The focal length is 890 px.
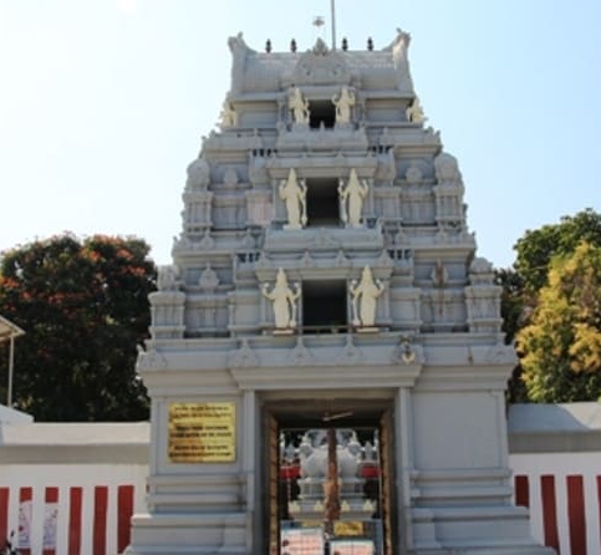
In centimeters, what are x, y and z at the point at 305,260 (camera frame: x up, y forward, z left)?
(30, 1616, -9)

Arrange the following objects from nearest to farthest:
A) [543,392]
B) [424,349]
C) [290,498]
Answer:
1. [424,349]
2. [543,392]
3. [290,498]

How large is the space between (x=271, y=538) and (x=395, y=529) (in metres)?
2.30

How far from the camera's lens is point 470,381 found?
1538cm

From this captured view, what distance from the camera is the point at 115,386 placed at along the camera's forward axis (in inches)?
1234

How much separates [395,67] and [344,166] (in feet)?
10.5

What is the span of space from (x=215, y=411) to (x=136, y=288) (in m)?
17.6

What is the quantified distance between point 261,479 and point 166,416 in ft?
6.50

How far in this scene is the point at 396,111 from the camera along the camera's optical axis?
735 inches

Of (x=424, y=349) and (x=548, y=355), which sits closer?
(x=424, y=349)

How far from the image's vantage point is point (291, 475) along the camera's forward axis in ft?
109

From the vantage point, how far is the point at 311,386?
15.3m

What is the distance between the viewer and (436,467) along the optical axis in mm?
15008

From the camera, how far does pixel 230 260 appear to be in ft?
55.2

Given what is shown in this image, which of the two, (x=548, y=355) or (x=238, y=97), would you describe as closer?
(x=238, y=97)

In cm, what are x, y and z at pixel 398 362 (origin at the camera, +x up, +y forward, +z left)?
(-145, 1510, -167)

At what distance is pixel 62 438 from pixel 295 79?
336 inches

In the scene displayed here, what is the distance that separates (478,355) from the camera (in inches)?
604

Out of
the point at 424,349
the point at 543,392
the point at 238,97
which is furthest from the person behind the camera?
the point at 543,392

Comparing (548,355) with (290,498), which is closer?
(548,355)

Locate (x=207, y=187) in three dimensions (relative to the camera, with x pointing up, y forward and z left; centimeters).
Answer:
(175, 1743, 181)

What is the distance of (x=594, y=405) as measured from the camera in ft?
53.6

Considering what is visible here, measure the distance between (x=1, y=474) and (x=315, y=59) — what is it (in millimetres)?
10220
